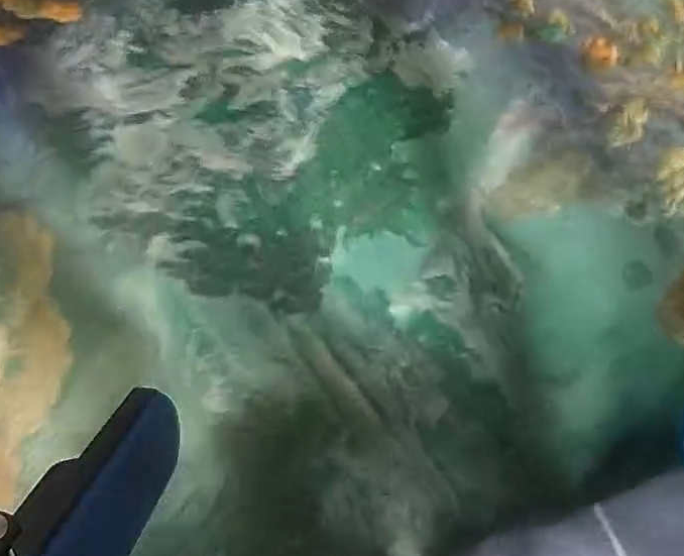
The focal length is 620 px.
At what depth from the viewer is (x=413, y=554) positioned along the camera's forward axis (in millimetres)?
146

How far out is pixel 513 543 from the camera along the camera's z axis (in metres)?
0.15

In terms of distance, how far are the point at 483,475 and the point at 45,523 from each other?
112 mm

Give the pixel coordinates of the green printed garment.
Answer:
[271, 180]

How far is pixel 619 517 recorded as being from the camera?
0.495 ft

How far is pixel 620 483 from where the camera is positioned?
0.511 feet

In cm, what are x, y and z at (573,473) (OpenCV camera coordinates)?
(6.0, 5.4, 15.5)

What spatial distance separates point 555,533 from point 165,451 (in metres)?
0.10

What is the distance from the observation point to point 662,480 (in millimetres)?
154

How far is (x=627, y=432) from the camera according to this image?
0.511 ft

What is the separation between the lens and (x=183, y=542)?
0.14 m

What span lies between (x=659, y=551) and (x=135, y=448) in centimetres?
13.6

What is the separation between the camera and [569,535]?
150 millimetres

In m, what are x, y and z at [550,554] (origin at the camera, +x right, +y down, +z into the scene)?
(0.052, 0.074, 0.147)
